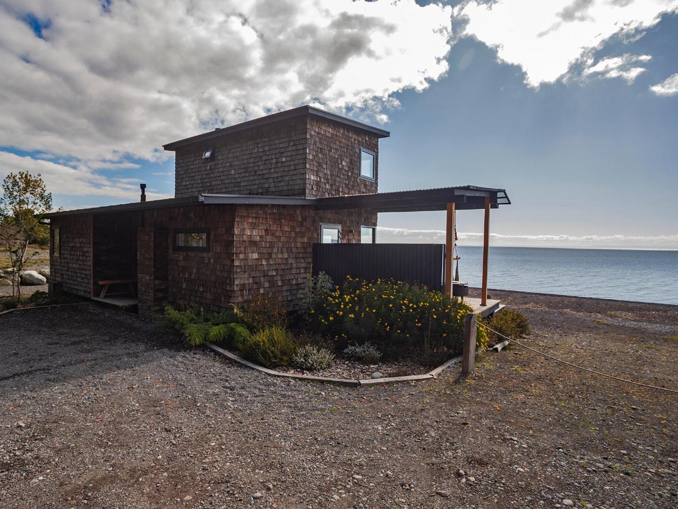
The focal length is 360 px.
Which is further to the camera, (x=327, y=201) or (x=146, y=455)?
(x=327, y=201)

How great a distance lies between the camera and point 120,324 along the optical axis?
1029 centimetres

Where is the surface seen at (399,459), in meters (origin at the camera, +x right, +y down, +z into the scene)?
(0.69, 2.32, 4.08)

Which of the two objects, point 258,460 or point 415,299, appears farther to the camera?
point 415,299

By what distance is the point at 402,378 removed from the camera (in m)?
6.56

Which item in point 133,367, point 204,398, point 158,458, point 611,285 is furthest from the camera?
point 611,285

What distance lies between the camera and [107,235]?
13.4 m

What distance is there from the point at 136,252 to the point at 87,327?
482 cm

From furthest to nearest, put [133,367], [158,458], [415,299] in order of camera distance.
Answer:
[415,299]
[133,367]
[158,458]

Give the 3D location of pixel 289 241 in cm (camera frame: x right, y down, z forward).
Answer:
(-154, -41, 1110)

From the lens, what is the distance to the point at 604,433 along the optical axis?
15.7ft

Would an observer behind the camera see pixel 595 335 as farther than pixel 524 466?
Yes

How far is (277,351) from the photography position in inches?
283

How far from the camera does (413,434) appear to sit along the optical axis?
4.63 metres

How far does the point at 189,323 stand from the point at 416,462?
6645 millimetres

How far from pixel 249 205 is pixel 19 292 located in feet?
30.3

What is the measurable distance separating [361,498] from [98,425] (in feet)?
11.7

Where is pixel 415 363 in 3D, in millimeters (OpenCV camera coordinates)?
(1615, 2305, 7624)

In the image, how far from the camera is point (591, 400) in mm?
5897

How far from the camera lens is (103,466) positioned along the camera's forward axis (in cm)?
382

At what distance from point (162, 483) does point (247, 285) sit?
21.3ft

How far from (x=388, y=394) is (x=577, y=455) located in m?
2.63

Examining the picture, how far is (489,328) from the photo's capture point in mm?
7417
